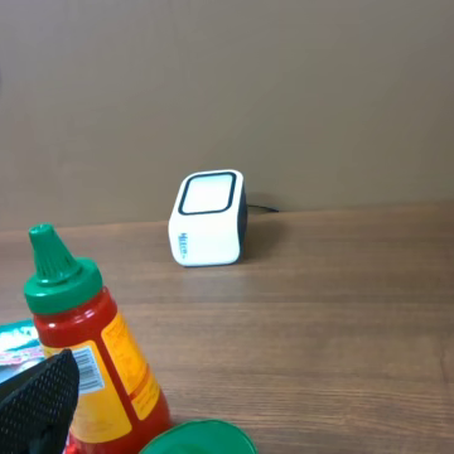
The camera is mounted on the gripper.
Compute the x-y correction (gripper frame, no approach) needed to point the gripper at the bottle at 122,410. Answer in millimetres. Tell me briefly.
It's 92 mm to the left and 132 mm down.

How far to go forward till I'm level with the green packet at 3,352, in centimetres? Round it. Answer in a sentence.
The forward distance from the fingertips along the tool axis to the green packet at 3,352 is 23 cm.

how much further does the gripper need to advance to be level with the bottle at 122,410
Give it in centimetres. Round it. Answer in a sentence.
The along-axis distance from the fingertips to the bottle at 122,410 works out to 10 cm.

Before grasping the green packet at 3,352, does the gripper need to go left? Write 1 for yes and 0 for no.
1

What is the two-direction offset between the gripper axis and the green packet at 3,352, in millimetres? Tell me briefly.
Shift 261 mm to the left and 200 mm down.

